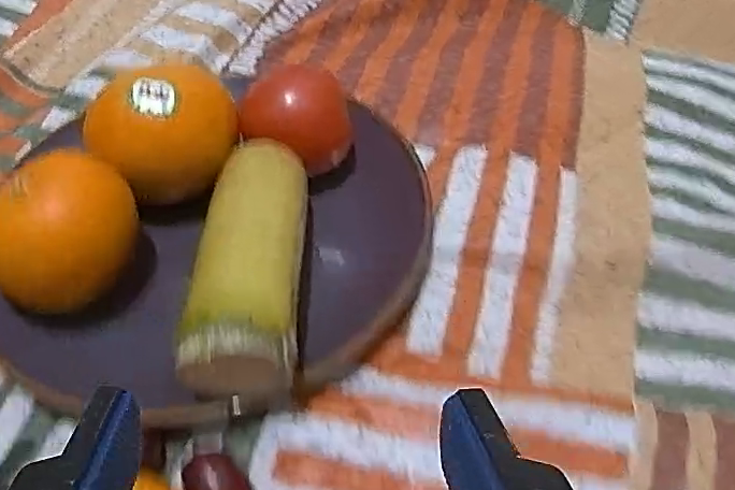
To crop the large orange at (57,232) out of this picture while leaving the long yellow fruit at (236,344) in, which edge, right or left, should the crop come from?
left

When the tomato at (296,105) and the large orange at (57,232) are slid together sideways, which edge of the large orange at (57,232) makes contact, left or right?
right

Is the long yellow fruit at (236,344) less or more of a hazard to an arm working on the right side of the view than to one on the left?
less

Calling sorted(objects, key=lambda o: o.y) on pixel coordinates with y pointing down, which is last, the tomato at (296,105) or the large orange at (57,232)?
the large orange

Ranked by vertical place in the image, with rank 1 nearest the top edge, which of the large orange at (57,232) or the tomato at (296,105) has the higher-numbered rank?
the large orange

